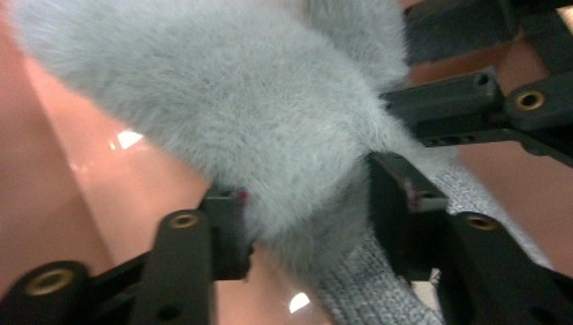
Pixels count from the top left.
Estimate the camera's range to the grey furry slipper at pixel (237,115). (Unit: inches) 3
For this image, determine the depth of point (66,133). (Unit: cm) 15
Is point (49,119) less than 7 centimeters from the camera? no
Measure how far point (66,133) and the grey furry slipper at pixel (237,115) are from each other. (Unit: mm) 118
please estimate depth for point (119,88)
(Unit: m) 0.08
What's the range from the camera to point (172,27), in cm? 8
